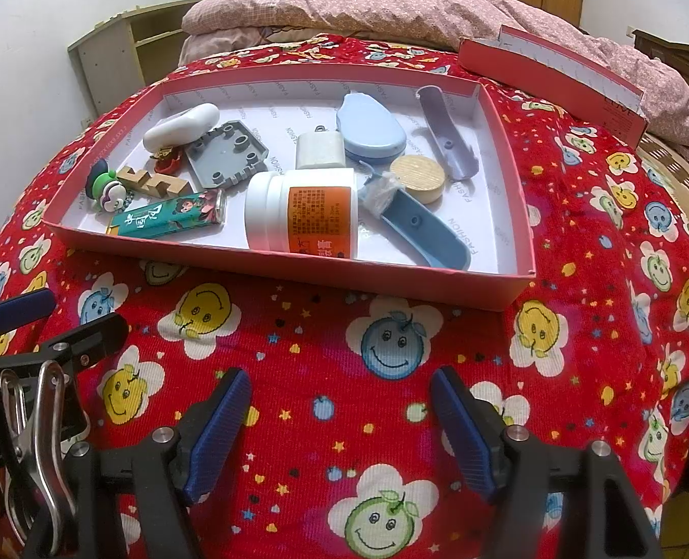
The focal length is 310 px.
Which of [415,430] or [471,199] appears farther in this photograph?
[471,199]

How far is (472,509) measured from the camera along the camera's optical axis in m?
0.09

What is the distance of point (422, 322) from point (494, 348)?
0.04 m

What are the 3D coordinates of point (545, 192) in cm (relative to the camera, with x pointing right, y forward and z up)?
(12.6, 16.2, 5.6)

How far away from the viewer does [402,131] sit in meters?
0.18

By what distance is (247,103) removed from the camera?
22.8 cm

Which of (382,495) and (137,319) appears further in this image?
(137,319)

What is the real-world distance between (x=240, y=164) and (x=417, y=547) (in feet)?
0.69

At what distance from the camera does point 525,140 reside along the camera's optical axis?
190mm

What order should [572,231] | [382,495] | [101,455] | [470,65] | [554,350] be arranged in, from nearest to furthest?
[101,455] < [382,495] < [554,350] < [572,231] < [470,65]

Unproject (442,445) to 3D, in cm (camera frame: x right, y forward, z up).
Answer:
(3.8, 10.4, -6.4)

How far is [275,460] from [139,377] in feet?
0.24

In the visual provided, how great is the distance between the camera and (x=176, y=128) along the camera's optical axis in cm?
17.2

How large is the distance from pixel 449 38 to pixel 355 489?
778 mm

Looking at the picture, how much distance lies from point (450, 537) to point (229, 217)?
183 millimetres

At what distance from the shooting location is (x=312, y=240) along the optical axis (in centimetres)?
11.6

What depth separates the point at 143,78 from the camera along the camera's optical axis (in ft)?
3.09

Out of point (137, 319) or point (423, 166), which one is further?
point (423, 166)

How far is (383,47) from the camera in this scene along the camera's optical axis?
42.7 centimetres

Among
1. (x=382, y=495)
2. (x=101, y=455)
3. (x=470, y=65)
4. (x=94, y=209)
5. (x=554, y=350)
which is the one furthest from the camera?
(x=470, y=65)

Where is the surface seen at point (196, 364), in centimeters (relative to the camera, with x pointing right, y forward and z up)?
(-6.4, 12.1, -3.6)

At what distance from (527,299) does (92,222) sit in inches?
10.80

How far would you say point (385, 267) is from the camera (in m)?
0.11
